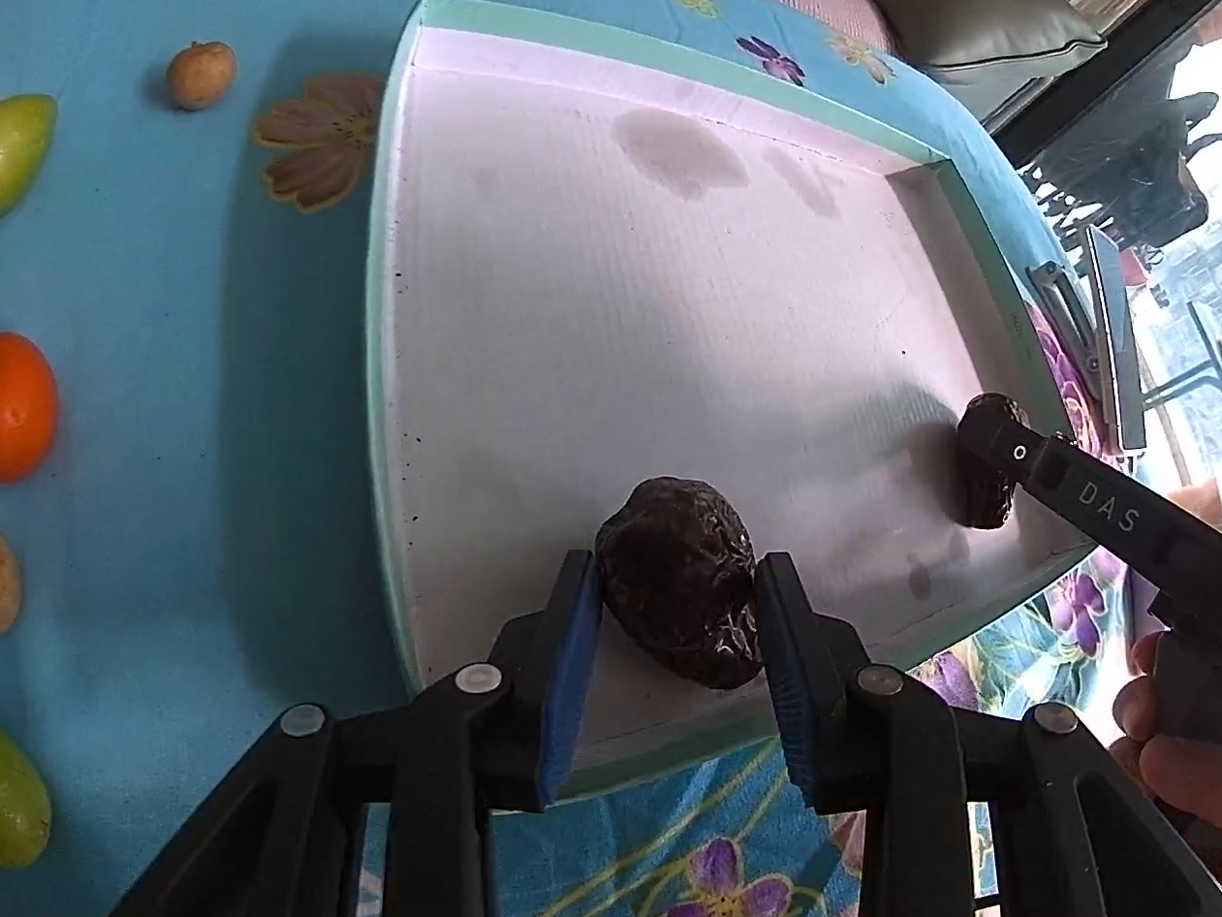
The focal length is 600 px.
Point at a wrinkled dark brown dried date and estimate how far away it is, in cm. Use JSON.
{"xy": [673, 556], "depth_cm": 11.5}
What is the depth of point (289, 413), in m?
0.120
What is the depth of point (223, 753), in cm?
8.3
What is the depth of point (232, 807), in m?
0.045
